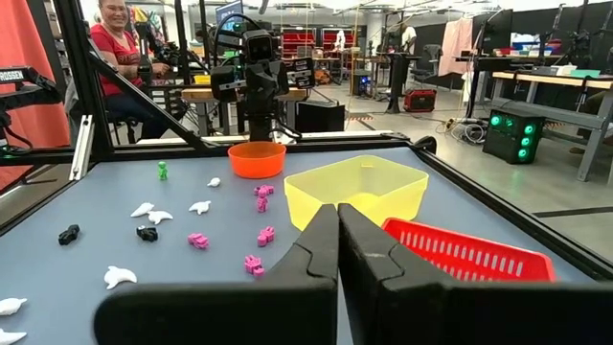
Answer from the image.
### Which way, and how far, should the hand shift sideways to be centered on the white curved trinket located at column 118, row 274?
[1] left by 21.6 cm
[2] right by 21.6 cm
1

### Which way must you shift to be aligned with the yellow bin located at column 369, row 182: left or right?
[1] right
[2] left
1

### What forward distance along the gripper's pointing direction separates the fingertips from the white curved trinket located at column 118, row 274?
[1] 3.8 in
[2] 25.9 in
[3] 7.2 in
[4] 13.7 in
3

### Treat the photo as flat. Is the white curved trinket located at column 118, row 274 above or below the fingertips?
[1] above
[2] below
2

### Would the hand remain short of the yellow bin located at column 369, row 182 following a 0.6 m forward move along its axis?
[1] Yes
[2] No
2

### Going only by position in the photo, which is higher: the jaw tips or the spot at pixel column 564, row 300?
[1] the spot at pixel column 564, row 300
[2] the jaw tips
2

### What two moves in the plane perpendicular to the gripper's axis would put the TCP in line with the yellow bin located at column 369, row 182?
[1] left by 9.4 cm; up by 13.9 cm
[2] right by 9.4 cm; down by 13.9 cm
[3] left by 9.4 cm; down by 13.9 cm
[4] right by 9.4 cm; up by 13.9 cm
2

